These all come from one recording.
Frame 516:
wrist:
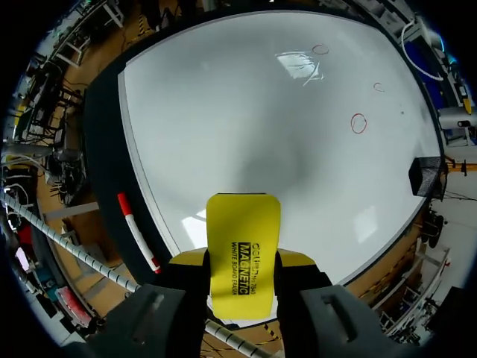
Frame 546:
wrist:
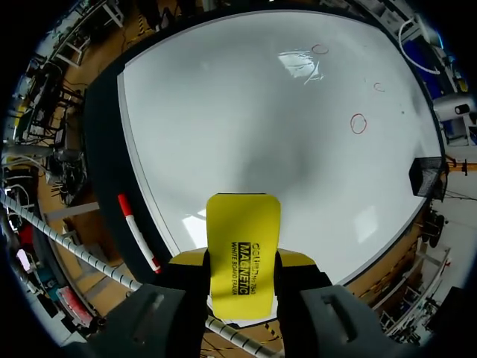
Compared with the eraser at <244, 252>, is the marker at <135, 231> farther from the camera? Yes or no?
Yes
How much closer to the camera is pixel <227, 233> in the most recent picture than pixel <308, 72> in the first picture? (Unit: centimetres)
10.1 centimetres
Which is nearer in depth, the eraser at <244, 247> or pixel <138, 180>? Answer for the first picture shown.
The eraser at <244, 247>
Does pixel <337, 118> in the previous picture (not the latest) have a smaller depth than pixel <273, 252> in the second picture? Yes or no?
No
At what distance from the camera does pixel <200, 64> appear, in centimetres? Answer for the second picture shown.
19.2 centimetres
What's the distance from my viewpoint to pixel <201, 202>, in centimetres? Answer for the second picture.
20.2 centimetres
